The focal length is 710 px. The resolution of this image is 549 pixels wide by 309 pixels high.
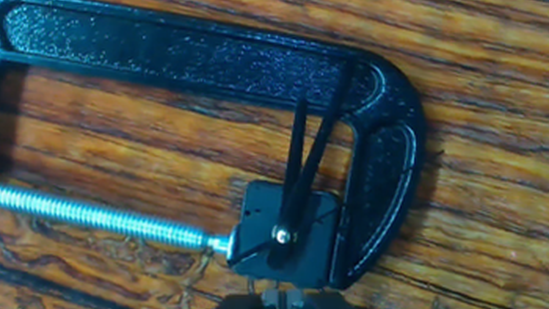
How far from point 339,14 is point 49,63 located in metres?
0.164

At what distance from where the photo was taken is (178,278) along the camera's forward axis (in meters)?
0.412

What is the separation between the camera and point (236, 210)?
408 millimetres

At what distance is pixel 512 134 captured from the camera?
390 millimetres

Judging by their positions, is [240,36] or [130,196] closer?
[240,36]

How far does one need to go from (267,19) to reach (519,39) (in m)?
0.141

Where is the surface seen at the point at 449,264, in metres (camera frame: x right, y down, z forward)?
(0.098, 0.061, 0.399)

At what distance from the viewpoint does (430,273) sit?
0.400 meters

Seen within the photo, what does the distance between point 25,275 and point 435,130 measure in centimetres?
24.9

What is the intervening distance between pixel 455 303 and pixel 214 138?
0.164 m

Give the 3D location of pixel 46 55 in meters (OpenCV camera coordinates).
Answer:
(-0.127, -0.055, 0.396)

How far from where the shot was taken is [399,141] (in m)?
0.380

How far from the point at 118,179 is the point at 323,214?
12.3cm

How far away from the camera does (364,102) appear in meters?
0.378

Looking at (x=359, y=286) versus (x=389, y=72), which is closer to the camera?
(x=389, y=72)

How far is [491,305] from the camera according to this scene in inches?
15.68

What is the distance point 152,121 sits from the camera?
0.408m

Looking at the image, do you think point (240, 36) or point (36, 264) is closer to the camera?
point (240, 36)

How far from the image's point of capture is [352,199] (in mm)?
382

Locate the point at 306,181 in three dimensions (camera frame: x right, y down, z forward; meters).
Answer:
(0.017, 0.014, 0.378)

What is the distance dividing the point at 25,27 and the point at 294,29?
0.149 m
